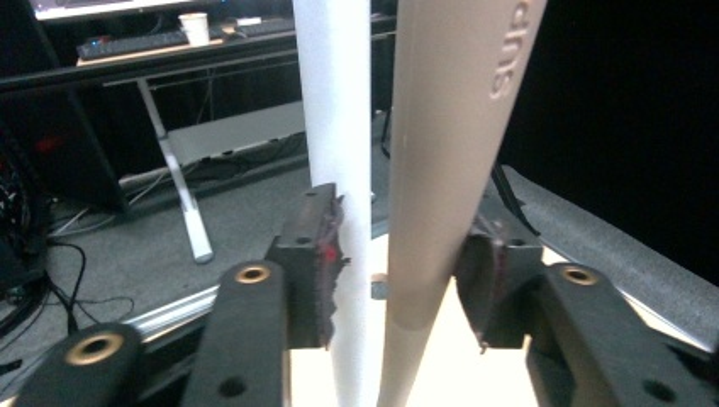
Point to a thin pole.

(333,102)

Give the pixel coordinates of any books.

I don't see any books in this image.

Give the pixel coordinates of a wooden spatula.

I can't tell, because I don't see any wooden spatula.

